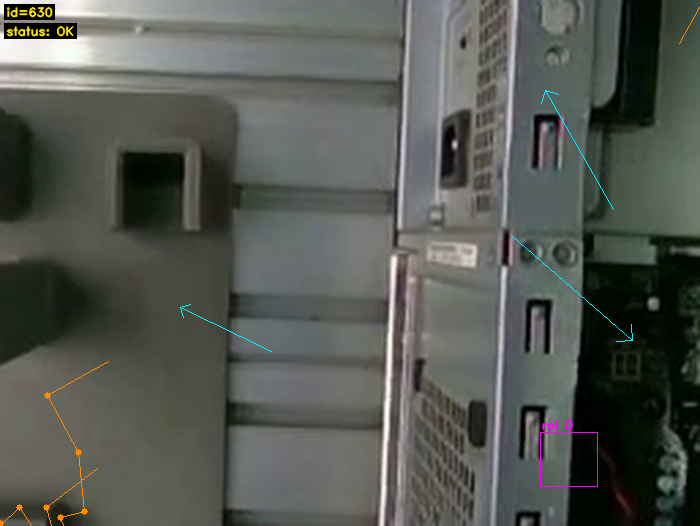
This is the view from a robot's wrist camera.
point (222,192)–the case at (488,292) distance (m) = 0.172
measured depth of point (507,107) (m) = 0.228
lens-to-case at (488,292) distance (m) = 0.238
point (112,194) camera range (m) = 0.344
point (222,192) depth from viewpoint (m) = 0.389
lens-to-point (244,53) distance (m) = 0.393
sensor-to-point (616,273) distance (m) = 0.389
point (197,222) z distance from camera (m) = 0.349
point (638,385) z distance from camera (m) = 0.390
